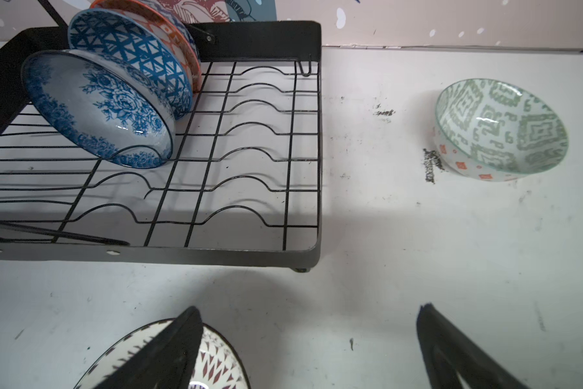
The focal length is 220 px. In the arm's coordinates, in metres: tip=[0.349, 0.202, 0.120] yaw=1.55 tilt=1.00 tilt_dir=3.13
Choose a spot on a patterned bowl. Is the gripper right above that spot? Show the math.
Patterned bowl: at (222, 364)
Where the gripper would land: (310, 322)
Gap right in the image ≈ -0.064 m
Gap up in the image ≈ -0.025 m
Image right, in the arm's axes = (cos(yaw), sin(yaw)) = (cos(1.55), sin(1.55)) = (0.021, 1.000)
Image up, in the arm's axes = (-sin(yaw), cos(yaw)) = (-1.000, 0.021)
Move = gap right × image right + gap up × image up = -0.064 × (0.021, 1.000) + (-0.025) × (-1.000, 0.021) = (0.024, -0.065) m
Target = tip + move = (0.349, 0.202) + (0.024, -0.065) = (0.373, 0.137) m
Length of the move = √(0.024² + (-0.065)²) = 0.069 m
Lined up (within 0.02 m)? 0.069 ≥ 0.02, so no
